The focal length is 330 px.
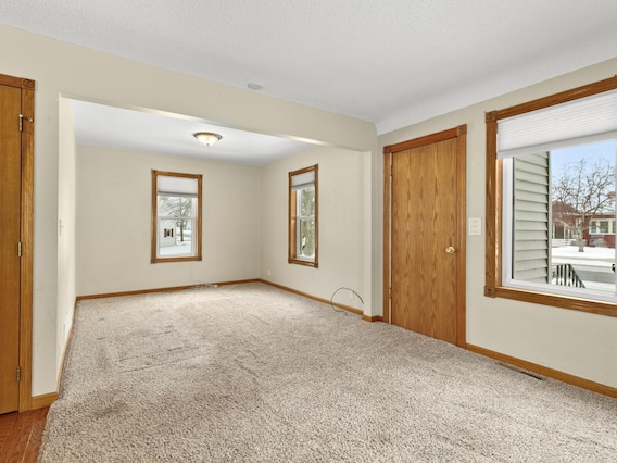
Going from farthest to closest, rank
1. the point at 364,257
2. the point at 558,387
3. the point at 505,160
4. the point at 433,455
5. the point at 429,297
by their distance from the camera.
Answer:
the point at 364,257, the point at 429,297, the point at 505,160, the point at 558,387, the point at 433,455

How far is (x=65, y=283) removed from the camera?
11.3ft

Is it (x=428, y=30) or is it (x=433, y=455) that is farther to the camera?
(x=428, y=30)

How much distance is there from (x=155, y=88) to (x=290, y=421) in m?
2.73

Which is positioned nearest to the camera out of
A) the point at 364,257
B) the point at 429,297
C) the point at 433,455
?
the point at 433,455

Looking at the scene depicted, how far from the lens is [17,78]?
7.26 ft

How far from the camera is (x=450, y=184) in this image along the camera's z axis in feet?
11.7

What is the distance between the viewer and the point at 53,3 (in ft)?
6.61

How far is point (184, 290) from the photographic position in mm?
6285

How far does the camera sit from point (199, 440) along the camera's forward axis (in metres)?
1.91

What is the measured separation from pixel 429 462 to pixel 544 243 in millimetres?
2338

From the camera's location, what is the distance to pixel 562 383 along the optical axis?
2.69 meters

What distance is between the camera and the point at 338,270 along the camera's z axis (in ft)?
17.0

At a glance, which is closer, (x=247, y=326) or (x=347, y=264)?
(x=247, y=326)

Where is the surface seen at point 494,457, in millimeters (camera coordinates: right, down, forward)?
(995, 1206, 1803)

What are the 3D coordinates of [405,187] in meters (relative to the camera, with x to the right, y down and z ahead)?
(1.18, -0.53, 4.08)

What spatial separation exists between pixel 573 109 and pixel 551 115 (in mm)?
150

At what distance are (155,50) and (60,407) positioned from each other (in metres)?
2.65

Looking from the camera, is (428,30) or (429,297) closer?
(428,30)

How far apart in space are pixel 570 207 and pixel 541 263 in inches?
22.1

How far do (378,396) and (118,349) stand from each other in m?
2.57

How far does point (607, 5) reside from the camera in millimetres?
2060

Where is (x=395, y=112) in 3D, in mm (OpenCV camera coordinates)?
(1032, -1405, 3965)
